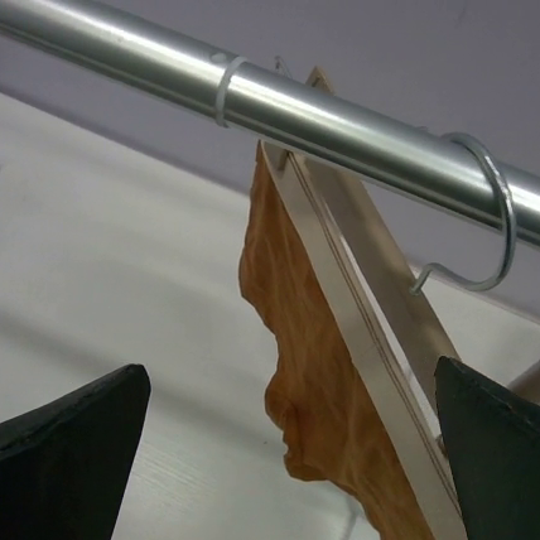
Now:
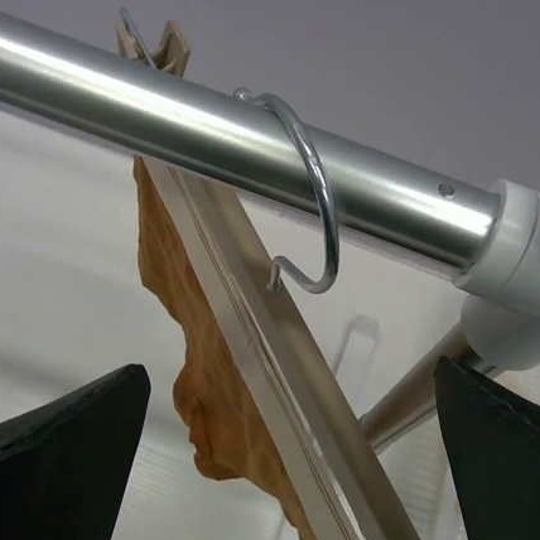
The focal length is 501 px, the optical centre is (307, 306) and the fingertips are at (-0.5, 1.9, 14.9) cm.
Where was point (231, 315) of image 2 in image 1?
[356, 320]
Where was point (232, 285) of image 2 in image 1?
[362, 293]
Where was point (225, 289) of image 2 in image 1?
[353, 296]
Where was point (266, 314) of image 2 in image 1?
[407, 316]
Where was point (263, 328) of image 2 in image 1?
[396, 331]
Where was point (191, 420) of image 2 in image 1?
[284, 422]
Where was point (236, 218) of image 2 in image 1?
[380, 234]
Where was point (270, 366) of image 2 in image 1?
[397, 366]
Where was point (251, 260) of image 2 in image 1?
[392, 268]
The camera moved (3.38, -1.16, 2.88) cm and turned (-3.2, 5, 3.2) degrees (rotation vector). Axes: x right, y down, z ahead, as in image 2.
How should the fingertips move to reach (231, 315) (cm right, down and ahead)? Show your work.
In image 1: (356, 320)
Lens distortion: small
Without the rotation = (356, 320) rotated by (3.2, -5, -3.2) degrees = (312, 290)
Parallax in x = 312 − 231 = 81 px
Pixels from centre = 312 − 307 = 5 px
Depth = (focal length × move right − pixels from centre × move ahead) / parallax = (501 × 3.38 − 5 × 2.88) / 81 = (1693.38 − 14.4) / 81 = 1678.98 / 81 = 20.7 cm
Right of the camera = (x − centre x) × depth / focal length = (231 − 307) × 20.7 / 501 = -3.1 cm
Down from the camera = (y − centre y) × depth / focal length = (315 − 306) × 20.7 / 501 = 0.4 cm
Offset = (right, down, depth) − fingertips = (-3.1, 0.4, 20.7) − (-0.5, 1.9, 14.9) = (-2.6, -1.5, 5.8) cm
Would closing now pinch that exact spot? no
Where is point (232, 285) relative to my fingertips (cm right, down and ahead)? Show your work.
In image 1: (362, 293)
Lens distortion: small
Without the rotation = (362, 293) rotated by (3.2, -5, -3.2) degrees = (317, 263)
Parallax in x = 317 − 232 = 85 px
Pixels from centre = 317 − 307 = 10 px
Depth = (focal length × move right − pixels from centre × move ahead) / parallax = (501 × 3.38 − 10 × 2.88) / 85 = (1693.38 − 28.8) / 85 = 1664.58 / 85 = 19.6 cm
Right of the camera = (x − centre x) × depth / focal length = (232 − 307) × 19.6 / 501 = -2.9 cm
Down from the camera = (y − centre y) × depth / focal length = (285 − 306) × 19.6 / 501 = -0.8 cm
Offset = (right, down, depth) − fingertips = (-2.9, -0.8, 19.6) − (-0.5, 1.9, 14.9) = (-2.4, -2.7, 4.7) cm
Would closing now pinch that exact spot? no
